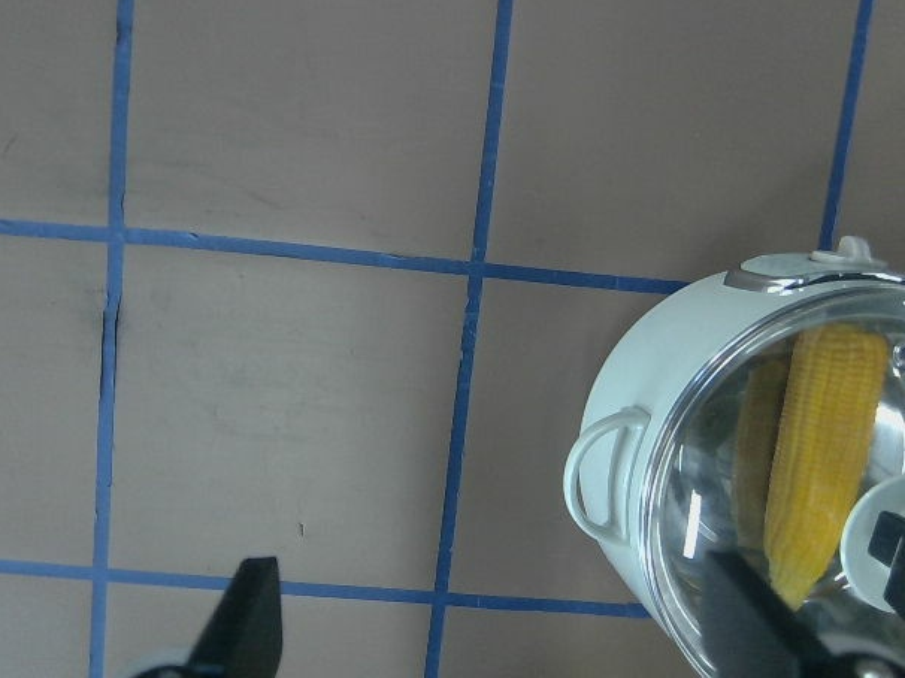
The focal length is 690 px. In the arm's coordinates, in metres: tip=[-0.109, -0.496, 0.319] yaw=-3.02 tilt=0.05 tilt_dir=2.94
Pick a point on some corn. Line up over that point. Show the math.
Corn: pixel (837, 375)
Going straight down, the gripper lands at: (429, 350)
Gap right in the picture ≈ 0.230 m
Gap up in the picture ≈ -0.004 m
Picture right, in the arm's axes = (cos(yaw), sin(yaw)) = (cos(-3.02), sin(-3.02)) = (-0.993, -0.121)
Picture up, in the arm's axes = (-sin(yaw), cos(yaw)) = (0.121, -0.993)
Move = gap right × picture right + gap up × picture up = 0.230 × (-0.993, -0.121) + (-0.004) × (0.121, -0.993) = (-0.229, -0.024) m
Target = tip + move = (-0.109, -0.496) + (-0.229, -0.024) = (-0.338, -0.520) m
Distance to move = √((-0.229)² + (-0.024)²) = 0.230 m
Lined up to begin with (within 0.02 m)? 0.230 ≥ 0.02, so no
